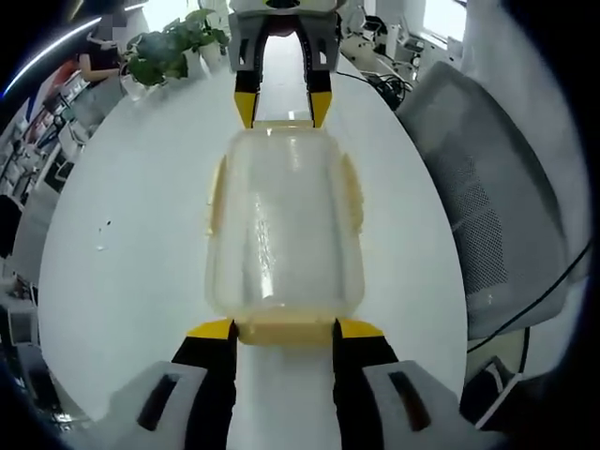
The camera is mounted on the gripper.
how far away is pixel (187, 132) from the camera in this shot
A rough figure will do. Estimated at 35 cm.
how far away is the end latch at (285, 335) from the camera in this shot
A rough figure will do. Estimated at 11 cm.
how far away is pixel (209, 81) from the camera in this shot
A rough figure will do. Estimated at 47 cm.
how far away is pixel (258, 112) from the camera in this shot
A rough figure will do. Estimated at 35 cm.
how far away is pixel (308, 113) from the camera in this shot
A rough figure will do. Estimated at 33 cm.
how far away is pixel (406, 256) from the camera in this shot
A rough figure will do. Estimated at 21 cm.
